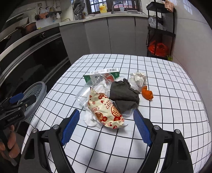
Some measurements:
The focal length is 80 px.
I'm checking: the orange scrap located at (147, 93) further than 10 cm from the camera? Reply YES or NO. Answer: YES
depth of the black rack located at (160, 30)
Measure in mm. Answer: 441
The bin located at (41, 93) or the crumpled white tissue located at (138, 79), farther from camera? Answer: bin
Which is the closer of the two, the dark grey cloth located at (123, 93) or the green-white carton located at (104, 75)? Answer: dark grey cloth
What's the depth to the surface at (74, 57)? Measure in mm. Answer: 888
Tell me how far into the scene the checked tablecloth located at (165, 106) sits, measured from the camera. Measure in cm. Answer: 19.7
